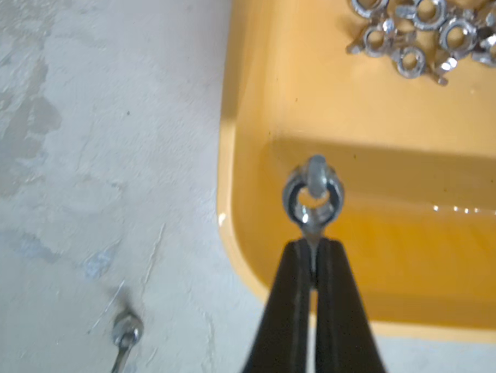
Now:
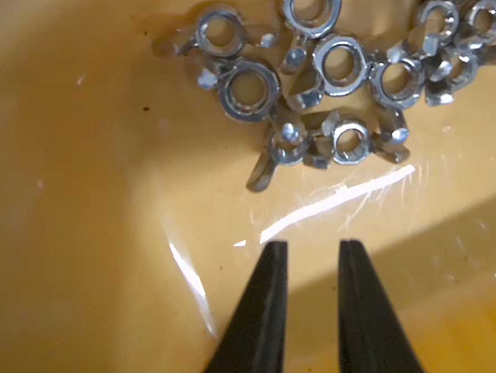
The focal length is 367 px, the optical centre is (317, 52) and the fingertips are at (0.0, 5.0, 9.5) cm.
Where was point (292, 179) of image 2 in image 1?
[366, 68]
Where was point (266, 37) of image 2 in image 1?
out of view
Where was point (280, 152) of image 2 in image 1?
[368, 44]
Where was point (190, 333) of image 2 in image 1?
[263, 127]
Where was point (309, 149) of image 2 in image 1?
[388, 51]
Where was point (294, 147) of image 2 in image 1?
[380, 44]
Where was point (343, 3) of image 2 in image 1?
out of view
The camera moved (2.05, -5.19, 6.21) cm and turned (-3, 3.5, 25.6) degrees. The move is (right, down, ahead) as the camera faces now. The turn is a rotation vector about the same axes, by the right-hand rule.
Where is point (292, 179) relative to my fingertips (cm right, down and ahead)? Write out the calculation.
Same point in image 1: (366, 68)
Lens distortion: small
Corrected for the turn = (366, 68) rotated by (3, -3.5, -25.6) degrees = (342, 32)
Shift in y = 32 - 179 = -147 px
Pixels from centre = 32 - 52 = -20 px
Depth = (focal length · move down - pixels from centre · move ahead) / shift = (367 · (-5.19) - (-20) · 6.21) / (-147) = (-1904.73 - (-124.2)) / (-147) = -1780.53 / (-147) = 12.1 cm
Right of the camera ≈ -0.8 cm
Down from the camera ≈ 3.9 cm
Offset = (right, down, depth) - fingertips = (-0.8, 3.9, 12.1) - (0.0, 5.0, 9.5) = (-0.8, -1.1, 2.6) cm
Is that point where the fingertips would close? no
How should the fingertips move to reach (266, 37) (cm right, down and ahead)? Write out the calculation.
Same point in image 1: out of view, so can't triangulate
Depth ≈ 11.4 cm
Right of the camera = (x - centre x) · depth / focal length = (266 - 317) · 11.4 / 367 = -1.6 cm
Down from the camera = (y - centre y) · depth / focal length = (37 - 52) · 11.4 / 367 = -0.5 cm
Offset = (right, down, depth) - fingertips = (-1.6, -0.5, 11.4) - (0.0, 5.0, 9.5) = (-1.6, -5.5, 1.9) cm
Is that point where the fingertips would close? no
